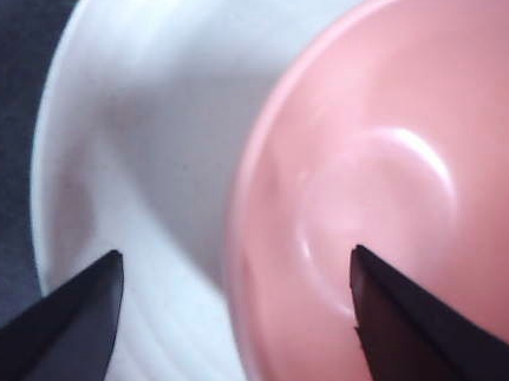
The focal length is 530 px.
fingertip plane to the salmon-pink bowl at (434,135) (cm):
5.0
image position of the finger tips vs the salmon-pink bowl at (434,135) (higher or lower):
lower
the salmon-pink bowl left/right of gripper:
right
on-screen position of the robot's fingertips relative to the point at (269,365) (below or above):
above
